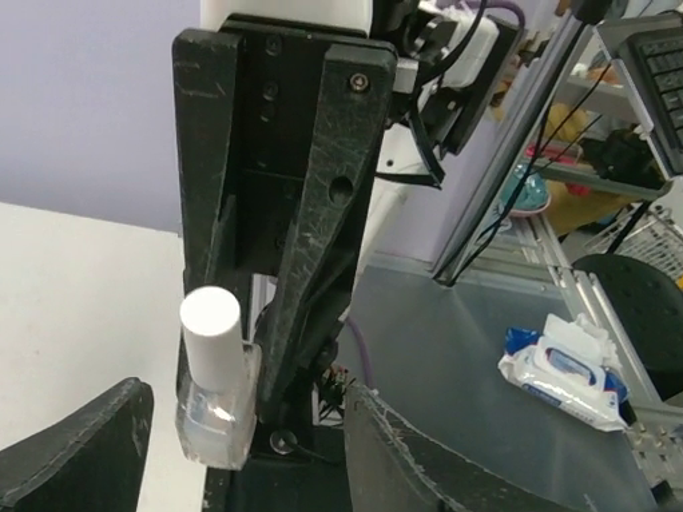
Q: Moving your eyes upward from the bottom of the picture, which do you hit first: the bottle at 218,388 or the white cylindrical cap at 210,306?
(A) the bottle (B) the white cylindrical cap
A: A
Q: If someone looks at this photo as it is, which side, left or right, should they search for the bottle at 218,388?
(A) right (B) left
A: B
